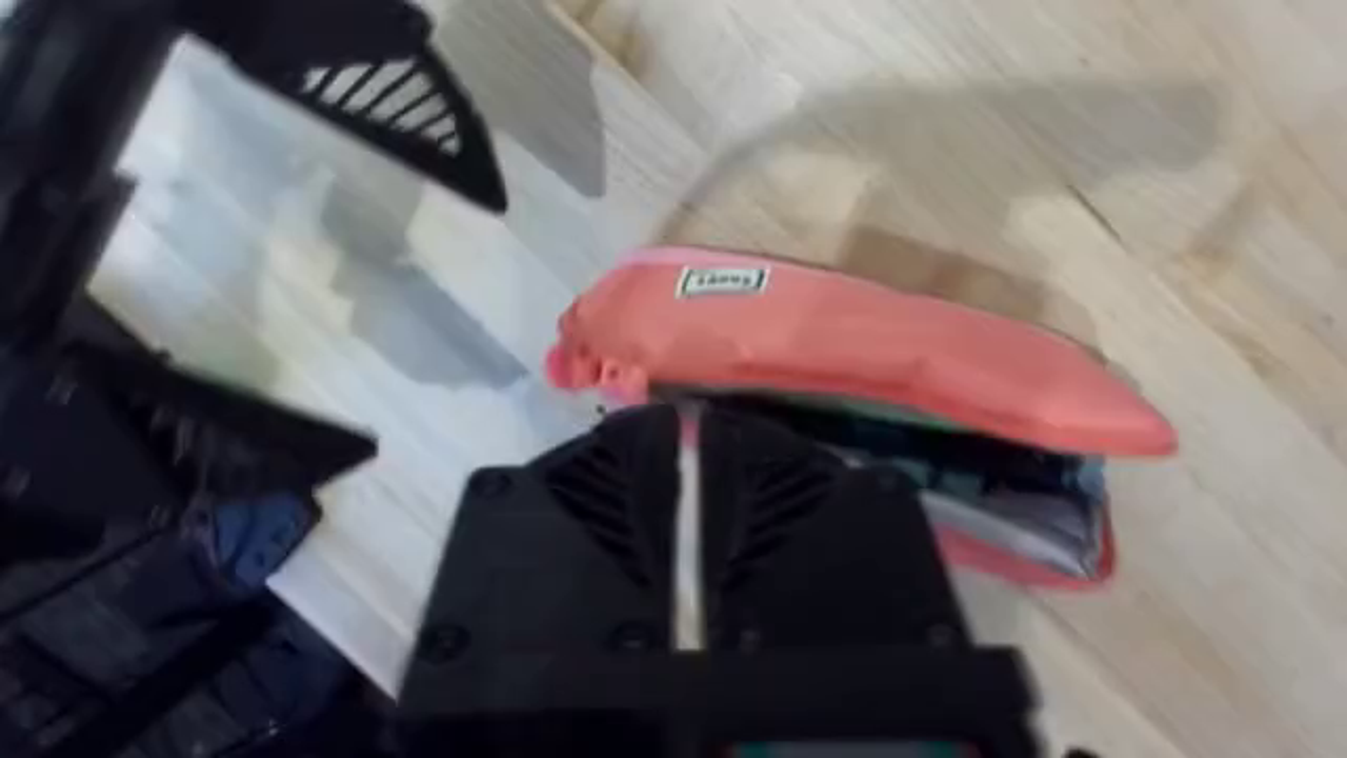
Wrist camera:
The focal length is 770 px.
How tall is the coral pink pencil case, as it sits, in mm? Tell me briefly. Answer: Its top is 97 millimeters up.
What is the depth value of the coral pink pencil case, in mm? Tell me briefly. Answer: The coral pink pencil case sits about 258 millimeters away.
